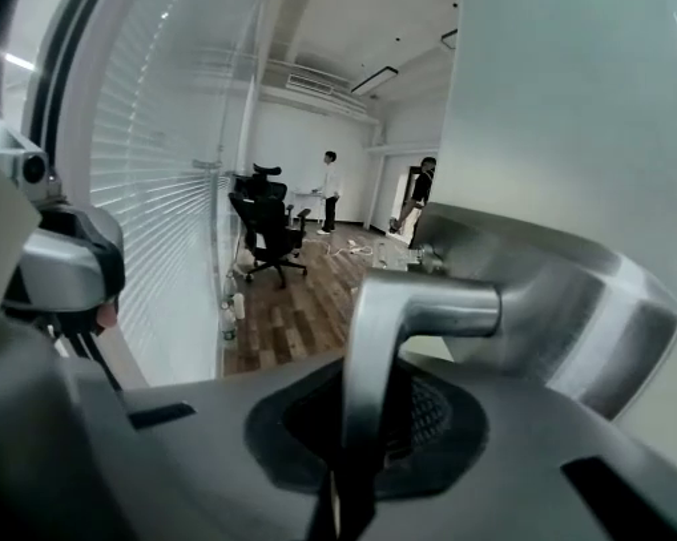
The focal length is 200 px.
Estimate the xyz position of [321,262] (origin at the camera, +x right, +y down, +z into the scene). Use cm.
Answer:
(-24.0, -10.8, 277.0)

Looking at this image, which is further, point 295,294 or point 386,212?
point 386,212

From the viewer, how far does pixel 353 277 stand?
247.7cm

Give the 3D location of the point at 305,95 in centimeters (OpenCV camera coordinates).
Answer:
(-81.0, -355.9, 325.3)

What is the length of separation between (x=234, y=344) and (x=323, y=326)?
0.652 metres

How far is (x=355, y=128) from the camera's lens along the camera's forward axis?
423.3 cm

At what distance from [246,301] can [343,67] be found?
14.043 ft

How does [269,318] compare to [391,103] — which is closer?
[269,318]

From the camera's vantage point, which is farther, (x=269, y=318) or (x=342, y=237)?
(x=342, y=237)

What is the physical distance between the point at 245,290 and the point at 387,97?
4782mm

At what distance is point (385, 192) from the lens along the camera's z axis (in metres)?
4.577

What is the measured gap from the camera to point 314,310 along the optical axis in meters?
1.758

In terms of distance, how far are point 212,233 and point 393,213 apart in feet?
13.224

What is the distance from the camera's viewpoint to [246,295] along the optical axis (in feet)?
5.922

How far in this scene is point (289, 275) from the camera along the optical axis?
228.3 cm

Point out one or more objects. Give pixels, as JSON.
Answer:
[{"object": "handle", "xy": [395, 314]}]

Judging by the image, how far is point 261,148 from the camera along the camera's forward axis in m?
3.889

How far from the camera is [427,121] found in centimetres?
300.0
